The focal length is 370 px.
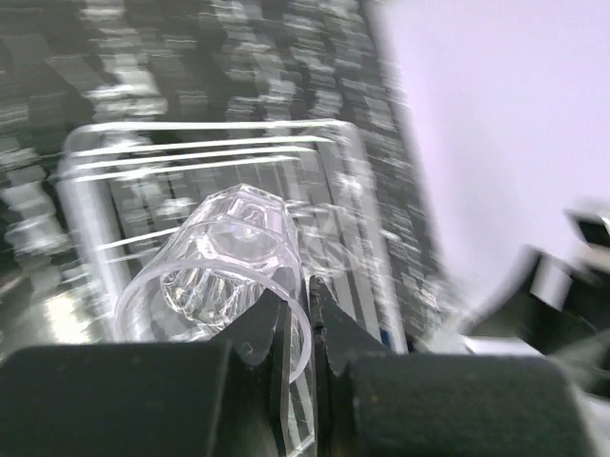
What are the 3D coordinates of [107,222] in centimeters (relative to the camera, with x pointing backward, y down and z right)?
(-34.8, -0.9, -18.8)

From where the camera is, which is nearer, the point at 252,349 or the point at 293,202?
the point at 252,349

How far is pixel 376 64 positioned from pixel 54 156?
0.607 m

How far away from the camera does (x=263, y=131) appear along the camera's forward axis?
50.2cm

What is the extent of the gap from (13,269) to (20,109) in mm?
136

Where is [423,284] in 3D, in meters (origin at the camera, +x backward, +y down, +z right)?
(-0.768, 0.108, 0.243)

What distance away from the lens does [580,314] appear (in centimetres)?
34.5

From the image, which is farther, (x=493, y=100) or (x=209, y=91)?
(x=493, y=100)

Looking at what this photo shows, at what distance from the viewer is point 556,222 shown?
2.379ft

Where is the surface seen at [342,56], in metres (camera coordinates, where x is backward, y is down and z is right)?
(-0.654, -0.310, 0.064)

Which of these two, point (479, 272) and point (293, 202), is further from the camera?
point (479, 272)

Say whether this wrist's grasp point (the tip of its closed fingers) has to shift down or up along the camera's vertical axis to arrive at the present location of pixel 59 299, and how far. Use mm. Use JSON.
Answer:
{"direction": "down", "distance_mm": 38}

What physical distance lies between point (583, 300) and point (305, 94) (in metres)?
0.444

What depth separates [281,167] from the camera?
518 mm

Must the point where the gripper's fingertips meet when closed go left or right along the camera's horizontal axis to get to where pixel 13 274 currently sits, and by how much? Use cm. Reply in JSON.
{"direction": "left", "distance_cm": 23.3}

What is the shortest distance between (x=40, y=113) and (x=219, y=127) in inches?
7.25

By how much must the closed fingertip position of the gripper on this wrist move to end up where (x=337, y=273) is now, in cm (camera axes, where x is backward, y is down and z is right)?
(-42.9, 4.6, 5.1)

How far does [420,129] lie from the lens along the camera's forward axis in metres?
0.838

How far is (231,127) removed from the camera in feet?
1.522

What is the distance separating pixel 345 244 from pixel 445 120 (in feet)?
1.325

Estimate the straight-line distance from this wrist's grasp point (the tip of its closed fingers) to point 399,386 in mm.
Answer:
112

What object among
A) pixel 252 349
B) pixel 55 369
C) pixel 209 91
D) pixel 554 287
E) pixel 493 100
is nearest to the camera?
pixel 55 369

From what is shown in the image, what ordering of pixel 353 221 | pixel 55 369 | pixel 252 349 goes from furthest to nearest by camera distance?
pixel 353 221 → pixel 252 349 → pixel 55 369

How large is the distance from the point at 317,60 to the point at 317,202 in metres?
0.239

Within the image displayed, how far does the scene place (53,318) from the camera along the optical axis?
0.310 m

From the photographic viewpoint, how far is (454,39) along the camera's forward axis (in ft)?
2.425

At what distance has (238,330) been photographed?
8.5cm
